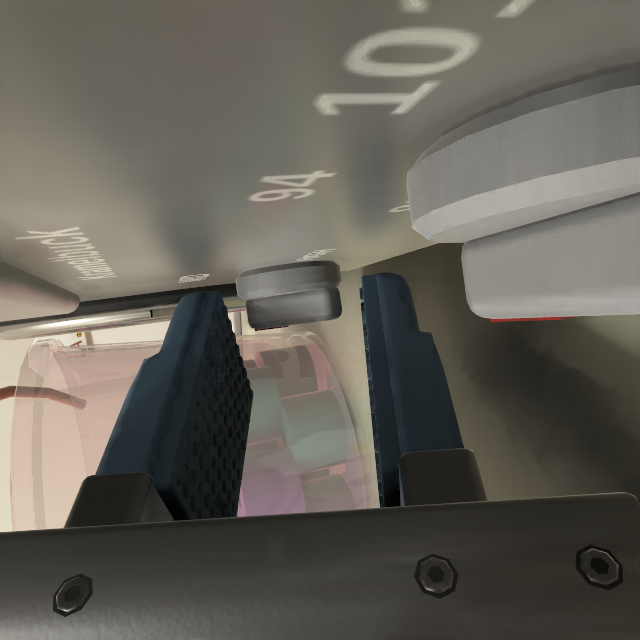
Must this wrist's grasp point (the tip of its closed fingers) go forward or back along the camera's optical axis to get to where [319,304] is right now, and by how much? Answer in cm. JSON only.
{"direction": "back", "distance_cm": 2.2}

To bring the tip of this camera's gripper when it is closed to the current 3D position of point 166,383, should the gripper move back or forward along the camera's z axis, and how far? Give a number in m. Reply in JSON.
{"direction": "back", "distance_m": 0.035}

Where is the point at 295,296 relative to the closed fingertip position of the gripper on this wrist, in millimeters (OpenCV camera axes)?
(-1, -11, -19)

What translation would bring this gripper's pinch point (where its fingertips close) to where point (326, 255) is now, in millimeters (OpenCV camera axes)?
(6, -19, -26)

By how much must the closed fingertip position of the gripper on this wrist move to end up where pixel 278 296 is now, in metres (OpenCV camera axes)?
(-0.005, -0.011, -0.017)

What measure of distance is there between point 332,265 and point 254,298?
1.9 cm

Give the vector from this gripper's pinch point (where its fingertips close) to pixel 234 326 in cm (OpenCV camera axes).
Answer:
(-7.5, 0.1, 34.3)

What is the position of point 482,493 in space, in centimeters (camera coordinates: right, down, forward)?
(2.3, 2.4, 7.1)

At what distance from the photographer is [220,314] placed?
0.381 ft

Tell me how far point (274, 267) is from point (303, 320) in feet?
0.046

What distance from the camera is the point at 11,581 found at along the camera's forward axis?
6.4 centimetres

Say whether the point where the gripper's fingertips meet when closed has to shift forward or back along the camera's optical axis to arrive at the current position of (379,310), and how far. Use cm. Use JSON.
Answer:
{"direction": "back", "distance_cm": 2.5}

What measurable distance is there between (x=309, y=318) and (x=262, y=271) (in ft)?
0.048

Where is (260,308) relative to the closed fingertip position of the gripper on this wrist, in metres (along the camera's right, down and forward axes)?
(-0.009, -0.008, -0.014)

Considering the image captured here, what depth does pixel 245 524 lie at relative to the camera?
66 millimetres

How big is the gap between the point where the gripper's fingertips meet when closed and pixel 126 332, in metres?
0.380

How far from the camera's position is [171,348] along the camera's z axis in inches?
4.13

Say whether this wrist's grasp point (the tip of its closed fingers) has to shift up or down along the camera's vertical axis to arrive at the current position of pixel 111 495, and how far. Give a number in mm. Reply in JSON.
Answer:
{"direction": "down", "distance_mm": 21}

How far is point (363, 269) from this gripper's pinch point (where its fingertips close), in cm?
6.6

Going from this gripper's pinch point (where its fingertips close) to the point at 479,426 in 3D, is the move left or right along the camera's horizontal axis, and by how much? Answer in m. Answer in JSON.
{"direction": "right", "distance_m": 0.046}
